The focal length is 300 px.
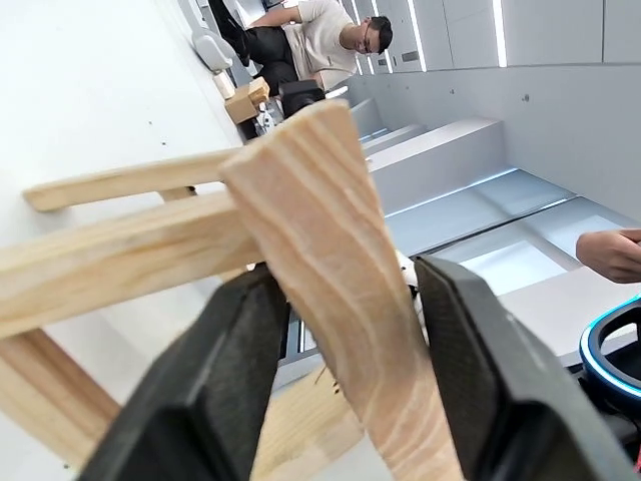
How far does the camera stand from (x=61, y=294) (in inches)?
3.39

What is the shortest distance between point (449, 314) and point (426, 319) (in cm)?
1.5

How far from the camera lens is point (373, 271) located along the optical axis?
0.08 metres

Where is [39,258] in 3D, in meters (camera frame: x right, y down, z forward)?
(-0.083, 0.001, 0.084)

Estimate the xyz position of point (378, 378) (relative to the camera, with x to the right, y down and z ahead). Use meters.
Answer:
(0.012, 0.036, 0.089)

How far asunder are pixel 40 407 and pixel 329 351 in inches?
4.20

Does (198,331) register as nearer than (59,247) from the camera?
Yes

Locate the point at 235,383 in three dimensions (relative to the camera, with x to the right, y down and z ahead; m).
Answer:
(-0.021, 0.026, 0.063)

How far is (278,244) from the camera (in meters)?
0.08

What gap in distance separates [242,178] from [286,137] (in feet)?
0.05

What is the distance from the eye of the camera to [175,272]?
86mm

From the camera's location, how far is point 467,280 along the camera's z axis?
7.0 cm

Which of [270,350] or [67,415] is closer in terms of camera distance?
[270,350]

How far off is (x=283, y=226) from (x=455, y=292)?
43 mm

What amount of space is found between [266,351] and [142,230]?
49mm

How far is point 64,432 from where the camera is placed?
11.0 centimetres

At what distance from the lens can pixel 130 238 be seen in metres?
0.08

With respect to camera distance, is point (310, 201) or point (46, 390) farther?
point (46, 390)

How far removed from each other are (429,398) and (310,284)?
0.05 meters

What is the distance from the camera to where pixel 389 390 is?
9.0 centimetres

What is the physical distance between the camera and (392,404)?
0.301 ft
